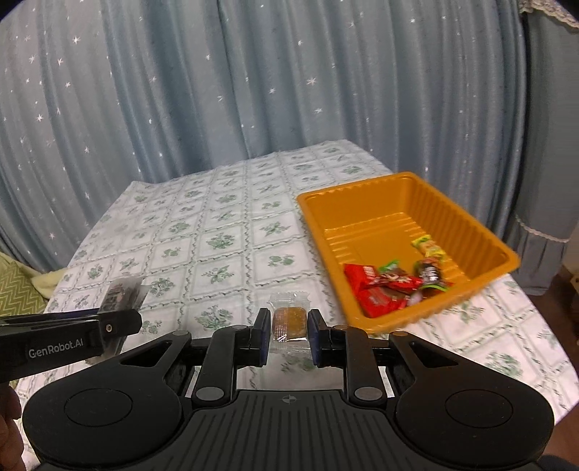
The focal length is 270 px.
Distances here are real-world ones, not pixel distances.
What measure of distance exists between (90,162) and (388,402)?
1.10 meters

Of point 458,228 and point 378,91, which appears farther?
point 378,91

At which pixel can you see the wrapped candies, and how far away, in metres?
[384, 290], 0.282 metres

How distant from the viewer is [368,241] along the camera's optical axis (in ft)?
1.33

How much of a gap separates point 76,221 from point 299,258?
39.81 inches

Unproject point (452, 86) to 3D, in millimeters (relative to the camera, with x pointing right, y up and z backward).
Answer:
(675, 675, -808)

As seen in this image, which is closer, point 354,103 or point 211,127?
point 211,127

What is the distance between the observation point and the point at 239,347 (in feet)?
0.29

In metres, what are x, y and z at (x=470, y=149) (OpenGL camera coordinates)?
(0.834, 0.465, -0.971)

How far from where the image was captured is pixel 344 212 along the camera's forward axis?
17.28 inches

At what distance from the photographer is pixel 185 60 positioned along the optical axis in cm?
63.6

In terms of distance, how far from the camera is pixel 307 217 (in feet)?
1.22

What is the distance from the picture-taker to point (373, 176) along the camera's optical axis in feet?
1.85

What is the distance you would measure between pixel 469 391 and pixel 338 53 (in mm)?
937

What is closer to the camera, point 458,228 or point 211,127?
point 458,228

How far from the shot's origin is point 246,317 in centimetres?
33.4

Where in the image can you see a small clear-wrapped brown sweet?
[288, 321]

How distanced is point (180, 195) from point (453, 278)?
2.202 feet

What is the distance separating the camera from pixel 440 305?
0.22 m
